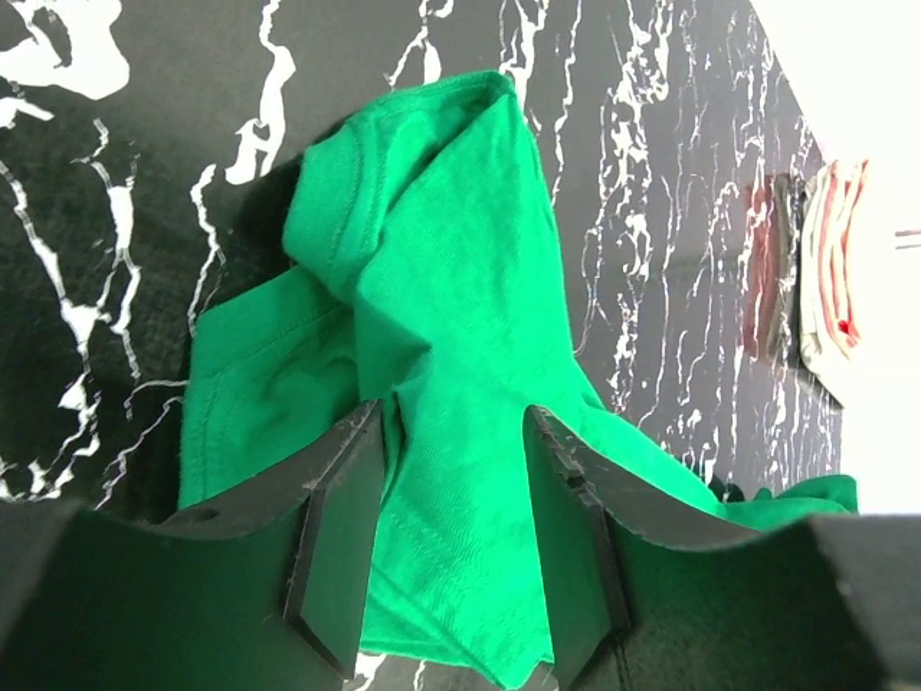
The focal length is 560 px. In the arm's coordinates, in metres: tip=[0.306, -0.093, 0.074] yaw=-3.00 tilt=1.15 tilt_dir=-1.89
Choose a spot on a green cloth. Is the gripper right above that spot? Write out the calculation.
Green cloth: at (420, 301)
Spot straight below the gripper: (394, 420)
Error right in the picture ~ 0.018 m
Error up in the picture ~ 0.039 m
Picture right, in the arm's axes = (cos(yaw), sin(yaw)) = (cos(-3.00), sin(-3.00)) = (-0.990, -0.141)
Picture up, in the arm's axes = (-sin(yaw), cos(yaw)) = (0.141, -0.990)
Move = error right * picture right + error up * picture up = 0.018 * (-0.990, -0.141) + 0.039 * (0.141, -0.990) = (-0.012, -0.041) m
Target = tip + move = (0.306, -0.093) + (-0.012, -0.041) = (0.294, -0.134) m
Distance to move = sqrt((-0.012)**2 + (-0.041)**2) = 0.043 m
Lined up (within 0.02 m)? 0.043 >= 0.02, so no
